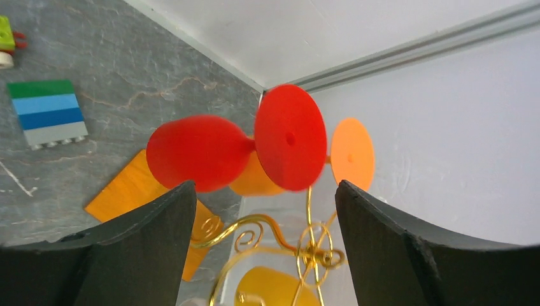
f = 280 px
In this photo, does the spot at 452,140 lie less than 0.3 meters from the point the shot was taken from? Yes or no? No.
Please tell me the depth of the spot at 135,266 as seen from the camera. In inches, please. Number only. 3.2
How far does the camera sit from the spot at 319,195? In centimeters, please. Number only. 52.4
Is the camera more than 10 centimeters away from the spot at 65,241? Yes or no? No.
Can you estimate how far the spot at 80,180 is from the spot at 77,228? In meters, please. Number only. 0.067
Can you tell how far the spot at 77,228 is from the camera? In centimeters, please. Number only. 38.2
